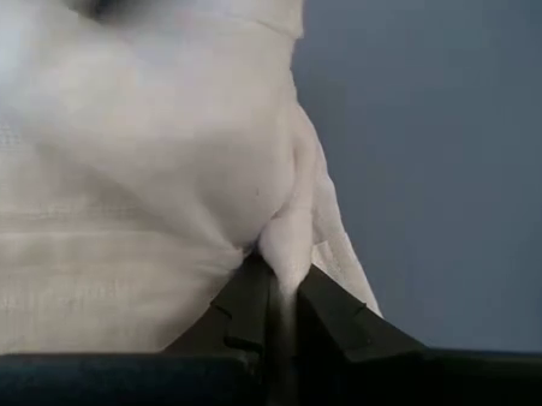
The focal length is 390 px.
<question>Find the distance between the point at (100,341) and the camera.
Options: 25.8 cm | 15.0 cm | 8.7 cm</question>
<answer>8.7 cm</answer>
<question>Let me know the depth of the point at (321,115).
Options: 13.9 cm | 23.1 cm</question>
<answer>13.9 cm</answer>
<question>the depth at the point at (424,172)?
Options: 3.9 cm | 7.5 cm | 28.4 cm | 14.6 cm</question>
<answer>14.6 cm</answer>
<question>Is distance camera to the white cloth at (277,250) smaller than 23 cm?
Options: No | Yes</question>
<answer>Yes</answer>
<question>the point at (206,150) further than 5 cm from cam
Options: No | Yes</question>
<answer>Yes</answer>
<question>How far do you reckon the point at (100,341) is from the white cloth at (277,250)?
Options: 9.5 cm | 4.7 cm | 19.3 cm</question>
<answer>4.7 cm</answer>
